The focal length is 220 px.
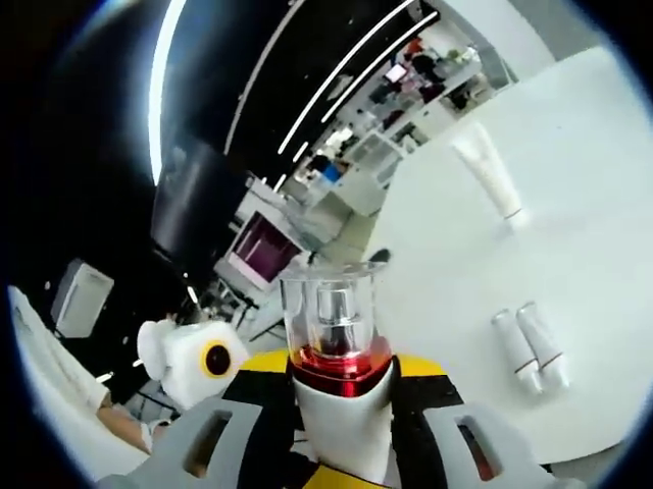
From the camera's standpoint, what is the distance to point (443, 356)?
0.266 m

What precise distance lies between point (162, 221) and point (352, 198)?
8.144 ft

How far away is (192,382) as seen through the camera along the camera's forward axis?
92 mm

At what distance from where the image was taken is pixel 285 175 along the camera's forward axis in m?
4.542

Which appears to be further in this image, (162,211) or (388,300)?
(162,211)

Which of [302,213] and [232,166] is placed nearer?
[232,166]

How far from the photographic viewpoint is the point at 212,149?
0.492m

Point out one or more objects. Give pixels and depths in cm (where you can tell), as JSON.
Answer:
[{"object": "white table", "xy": [611, 255]}, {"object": "longer white tube", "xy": [488, 178], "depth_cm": 24.3}]

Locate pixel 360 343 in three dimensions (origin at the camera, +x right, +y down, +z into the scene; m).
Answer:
(0.008, 0.033, 0.075)

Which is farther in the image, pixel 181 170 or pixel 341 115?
pixel 341 115

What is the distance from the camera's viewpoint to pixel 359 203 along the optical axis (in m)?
2.923

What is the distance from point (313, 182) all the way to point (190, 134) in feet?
9.787

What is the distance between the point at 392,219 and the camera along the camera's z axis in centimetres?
72.0

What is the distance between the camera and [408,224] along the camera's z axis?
1.991ft

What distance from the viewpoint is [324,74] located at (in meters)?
3.025

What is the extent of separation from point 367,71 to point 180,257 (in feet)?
14.183

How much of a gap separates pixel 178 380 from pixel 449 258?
439mm

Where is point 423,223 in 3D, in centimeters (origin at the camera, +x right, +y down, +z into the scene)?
(22.3, -8.1, 54.2)
